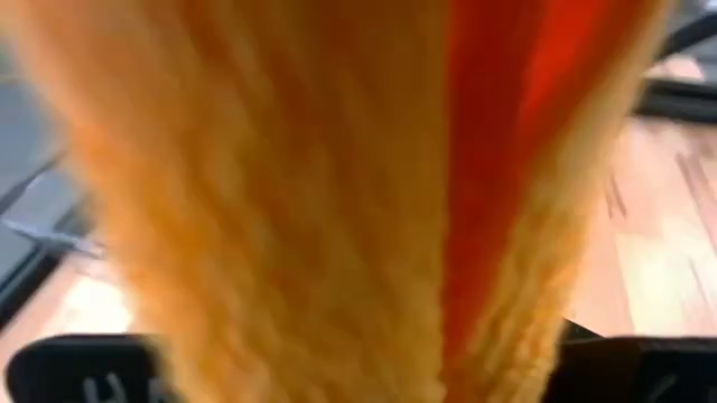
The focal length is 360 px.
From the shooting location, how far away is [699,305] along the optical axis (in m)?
0.33

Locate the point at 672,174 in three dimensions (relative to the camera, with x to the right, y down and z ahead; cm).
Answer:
(37.4, -3.7, 43.1)

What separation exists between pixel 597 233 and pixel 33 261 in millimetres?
542

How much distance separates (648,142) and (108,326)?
0.63m

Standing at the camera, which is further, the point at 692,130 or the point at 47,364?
the point at 692,130

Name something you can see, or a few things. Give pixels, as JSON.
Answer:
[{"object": "towel", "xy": [337, 202]}]

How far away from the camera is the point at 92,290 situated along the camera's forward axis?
322 mm

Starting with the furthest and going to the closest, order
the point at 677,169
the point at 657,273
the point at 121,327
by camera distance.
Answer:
the point at 677,169, the point at 657,273, the point at 121,327

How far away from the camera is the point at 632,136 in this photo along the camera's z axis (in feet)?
1.55

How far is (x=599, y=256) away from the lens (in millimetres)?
356

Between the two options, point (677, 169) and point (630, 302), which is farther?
point (677, 169)

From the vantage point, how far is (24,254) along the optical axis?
322 mm

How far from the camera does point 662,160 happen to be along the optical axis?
44.5 cm

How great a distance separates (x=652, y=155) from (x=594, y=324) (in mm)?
270

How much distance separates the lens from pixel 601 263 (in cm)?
35.2

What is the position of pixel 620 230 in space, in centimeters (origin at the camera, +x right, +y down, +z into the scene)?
(27.2, 2.6, 37.7)

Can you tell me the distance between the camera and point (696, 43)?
16.22 inches
